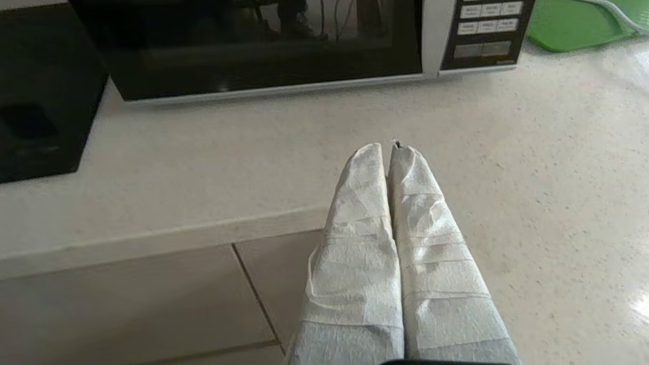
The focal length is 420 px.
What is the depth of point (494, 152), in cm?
49.2
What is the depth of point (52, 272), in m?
0.46
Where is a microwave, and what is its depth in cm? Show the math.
Location: (218, 21)
Edge pixels: (83, 24), (528, 24)
Apparent span = 528 - 83 = 445 px
Physical span: about 50.3 cm
Depth = focal length * physical span / apparent span = 420 * 50.3 / 445 = 47.5 cm
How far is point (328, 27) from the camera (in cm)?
49.0
